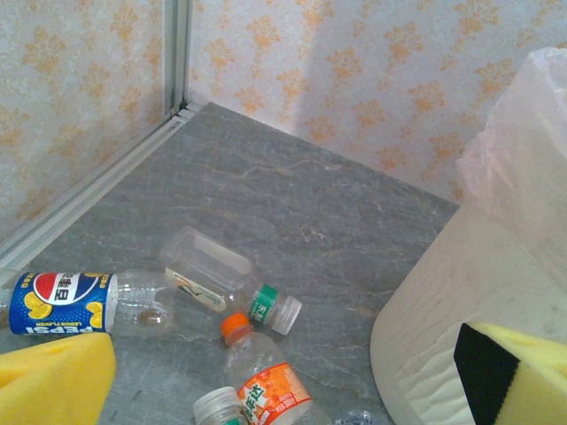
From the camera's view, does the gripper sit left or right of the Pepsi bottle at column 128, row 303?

Right

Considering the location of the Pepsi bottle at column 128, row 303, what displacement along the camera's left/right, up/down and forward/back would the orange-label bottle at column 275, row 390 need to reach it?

Left 13.8 centimetres, then up 7.0 centimetres, then forward 2.2 centimetres

